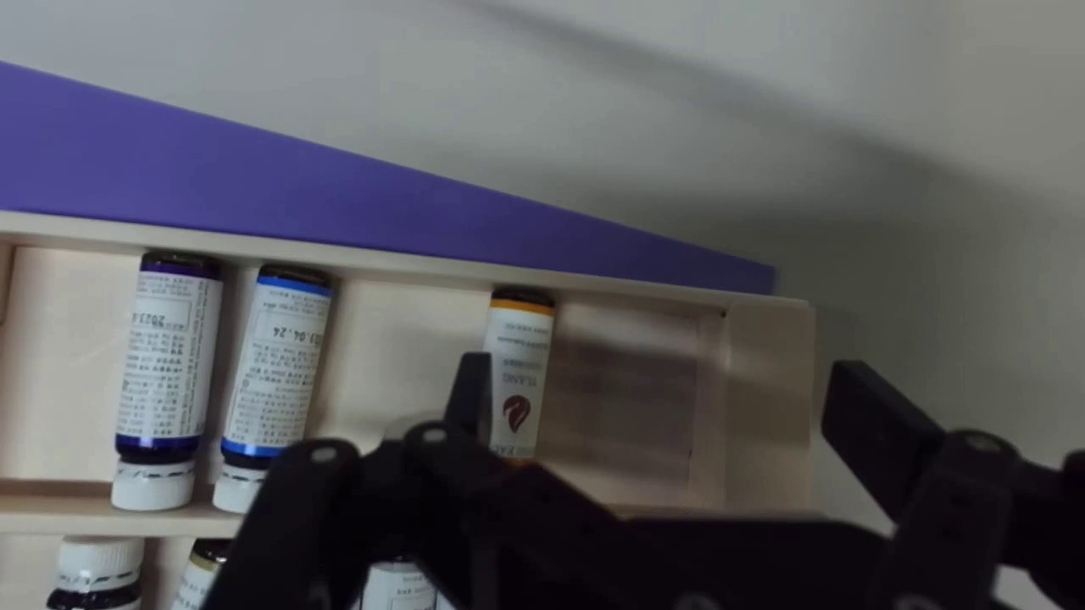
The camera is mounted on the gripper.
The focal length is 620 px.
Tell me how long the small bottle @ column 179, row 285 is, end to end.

I make the small bottle @ column 179, row 285 about 8.0 cm.

